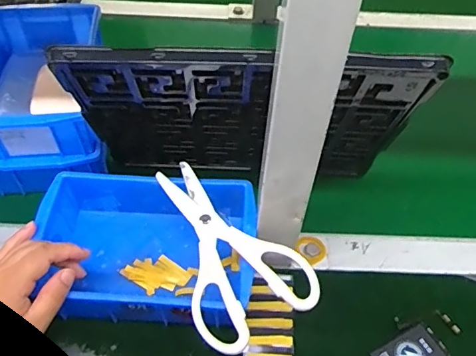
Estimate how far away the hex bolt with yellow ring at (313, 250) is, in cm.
49.8
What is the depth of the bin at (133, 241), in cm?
45.8
